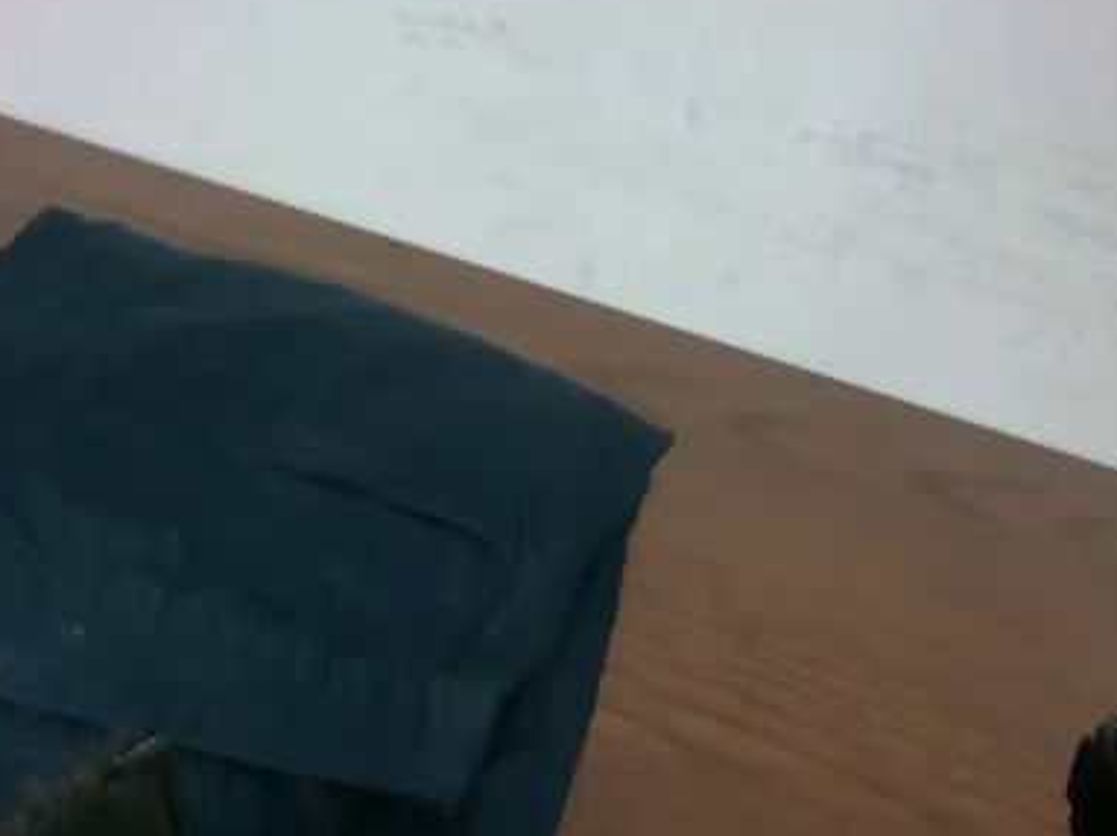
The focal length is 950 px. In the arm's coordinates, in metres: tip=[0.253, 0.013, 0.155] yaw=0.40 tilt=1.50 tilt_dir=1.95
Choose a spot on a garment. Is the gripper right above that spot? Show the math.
Garment: pixel (138, 492)
Spot straight below the gripper: below the picture
Offset right in the picture ≈ -0.114 m
Offset up in the picture ≈ 0.169 m
Picture right, in the arm's axes = (cos(yaw), sin(yaw)) = (cos(0.40), sin(0.40)) = (0.921, 0.389)
Picture up, in the arm's axes = (-sin(yaw), cos(yaw)) = (-0.389, 0.921)
Move = offset right * picture right + offset up * picture up = -0.114 * (0.921, 0.389) + 0.169 * (-0.389, 0.921) = (-0.171, 0.111) m
Target = tip + move = (0.253, 0.013) + (-0.171, 0.111) = (0.082, 0.124) m
Length of the move = sqrt((-0.171)^2 + 0.111^2) = 0.204 m
Lined up (within 0.02 m)? 0.204 >= 0.02, so no
